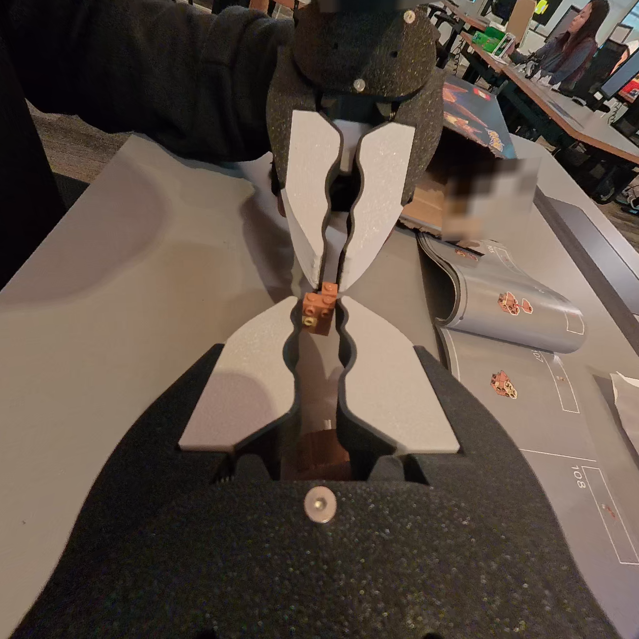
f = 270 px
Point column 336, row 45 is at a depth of 13.6 centimeters.
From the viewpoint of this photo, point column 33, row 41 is 20.7 centimeters away.
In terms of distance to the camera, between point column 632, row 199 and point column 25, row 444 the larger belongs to point column 632, row 199.
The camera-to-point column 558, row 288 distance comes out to 33.1 centimeters.
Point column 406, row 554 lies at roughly 4.4 centimeters from the camera.
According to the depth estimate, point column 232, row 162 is 28.8 centimeters from the camera.
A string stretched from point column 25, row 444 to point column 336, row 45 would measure 24.7 centimeters.
